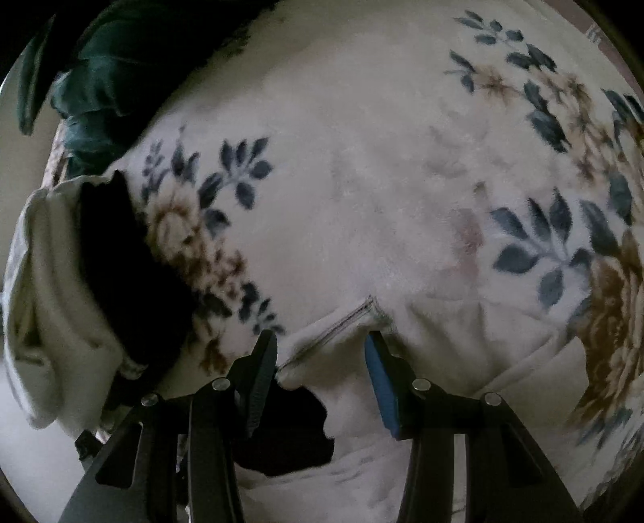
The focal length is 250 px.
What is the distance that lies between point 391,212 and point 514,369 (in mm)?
129

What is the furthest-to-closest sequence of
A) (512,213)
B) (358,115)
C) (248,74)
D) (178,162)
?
(178,162)
(248,74)
(358,115)
(512,213)

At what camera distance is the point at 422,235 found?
0.460 feet

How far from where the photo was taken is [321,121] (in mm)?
155

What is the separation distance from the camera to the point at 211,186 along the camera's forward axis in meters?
0.186

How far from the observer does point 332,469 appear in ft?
0.519

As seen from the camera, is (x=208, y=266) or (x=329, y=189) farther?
(x=208, y=266)

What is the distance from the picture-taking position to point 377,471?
0.141 meters

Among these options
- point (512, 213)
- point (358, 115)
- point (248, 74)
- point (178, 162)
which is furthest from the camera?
point (178, 162)

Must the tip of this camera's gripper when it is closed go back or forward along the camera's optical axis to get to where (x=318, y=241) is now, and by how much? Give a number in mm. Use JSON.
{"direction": "forward", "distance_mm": 31}

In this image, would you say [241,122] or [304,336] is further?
[241,122]

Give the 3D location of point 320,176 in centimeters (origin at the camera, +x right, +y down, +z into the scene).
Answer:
(0.1, -6.4, 15.7)

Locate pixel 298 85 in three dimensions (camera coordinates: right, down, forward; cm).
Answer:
(-1.7, -15.1, 15.8)

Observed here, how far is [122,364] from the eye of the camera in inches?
6.22

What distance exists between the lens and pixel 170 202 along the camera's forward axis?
20.7 cm

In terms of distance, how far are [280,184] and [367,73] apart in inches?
4.43

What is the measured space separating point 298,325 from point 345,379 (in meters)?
0.049

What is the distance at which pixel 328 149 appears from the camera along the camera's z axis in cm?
15.5

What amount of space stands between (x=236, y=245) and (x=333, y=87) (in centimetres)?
14.4

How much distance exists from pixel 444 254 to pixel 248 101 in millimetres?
198

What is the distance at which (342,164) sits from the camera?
0.152 m

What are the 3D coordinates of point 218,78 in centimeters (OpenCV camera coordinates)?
(-10.6, -20.3, 18.4)

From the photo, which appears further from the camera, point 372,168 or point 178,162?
point 178,162

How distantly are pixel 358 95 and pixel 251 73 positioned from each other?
114mm

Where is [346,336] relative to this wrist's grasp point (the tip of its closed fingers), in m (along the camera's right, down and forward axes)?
(0.014, 0.001, 0.010)

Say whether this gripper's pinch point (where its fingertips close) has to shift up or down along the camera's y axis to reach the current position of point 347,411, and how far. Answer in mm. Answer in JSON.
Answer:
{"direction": "down", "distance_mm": 58}

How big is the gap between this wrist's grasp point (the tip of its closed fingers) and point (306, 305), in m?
0.039
